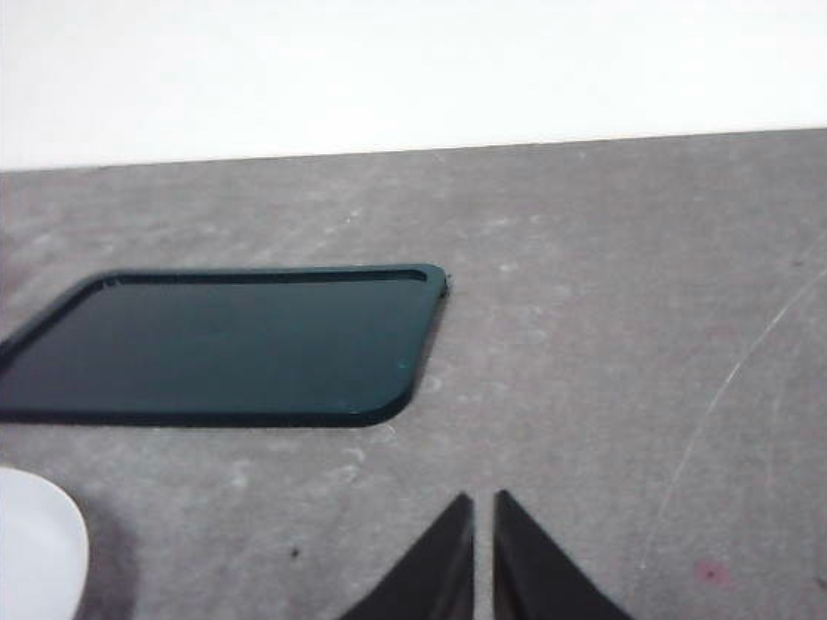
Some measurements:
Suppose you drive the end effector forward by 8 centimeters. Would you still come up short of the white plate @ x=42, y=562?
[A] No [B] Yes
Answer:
[B]
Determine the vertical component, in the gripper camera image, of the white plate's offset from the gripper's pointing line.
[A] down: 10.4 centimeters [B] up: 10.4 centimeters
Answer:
[A]
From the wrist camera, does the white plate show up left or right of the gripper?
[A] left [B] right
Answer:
[A]
